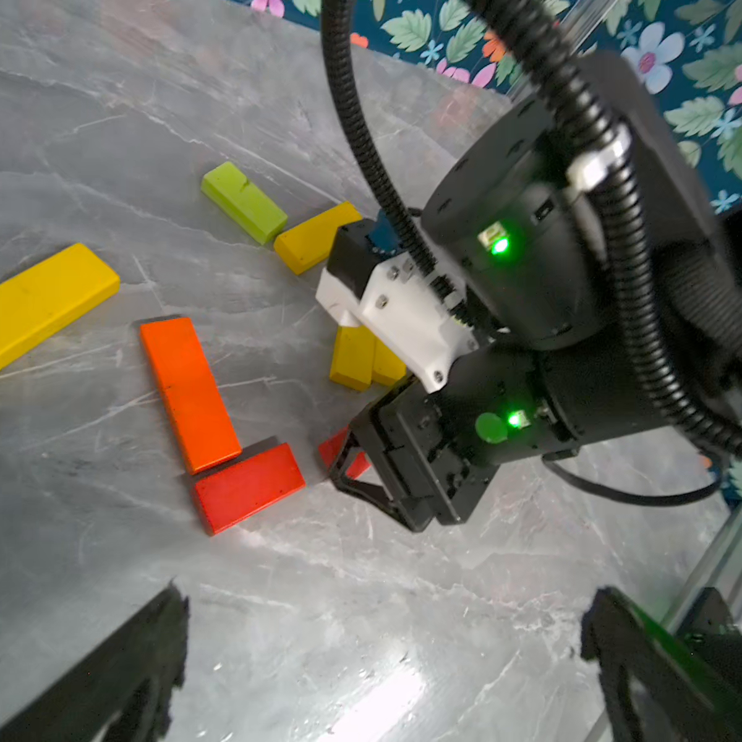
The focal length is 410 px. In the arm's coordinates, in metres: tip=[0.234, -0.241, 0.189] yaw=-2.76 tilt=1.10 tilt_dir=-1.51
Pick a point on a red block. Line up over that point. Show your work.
Red block: pixel (263, 480)
Where the gripper would land: (227, 626)
Gap right in the picture ≈ 0.003 m
Gap up in the picture ≈ 0.071 m
Picture right, in the arm's axes = (cos(yaw), sin(yaw)) = (cos(-2.76), sin(-2.76)) = (-0.928, -0.372)
Picture up, in the arm's axes = (-sin(yaw), cos(yaw)) = (0.372, -0.928)
Move = gap right × picture right + gap up × picture up = 0.003 × (-0.928, -0.372) + 0.071 × (0.372, -0.928) = (0.024, -0.067) m
New position = tip + move = (0.234, -0.241) + (0.024, -0.067) = (0.258, -0.308) m
Length of the move = √(0.024² + (-0.067)²) = 0.071 m
Lined up to begin with (within 0.02 m)? 0.071 ≥ 0.02, so no
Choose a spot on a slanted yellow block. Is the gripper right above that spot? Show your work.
Slanted yellow block: pixel (303, 245)
Where the gripper would land: (227, 626)
Gap right in the picture ≈ 0.004 m
Gap up in the picture ≈ 0.252 m
Picture right, in the arm's axes = (cos(yaw), sin(yaw)) = (cos(-2.76), sin(-2.76)) = (-0.928, -0.372)
Picture up, in the arm's axes = (-sin(yaw), cos(yaw)) = (0.372, -0.928)
Move = gap right × picture right + gap up × picture up = 0.004 × (-0.928, -0.372) + 0.252 × (0.372, -0.928) = (0.090, -0.235) m
New position = tip + move = (0.234, -0.241) + (0.090, -0.235) = (0.324, -0.476) m
Length of the move = √(0.090² + (-0.235)²) = 0.252 m
Lined up (within 0.02 m)? 0.252 ≥ 0.02, so no
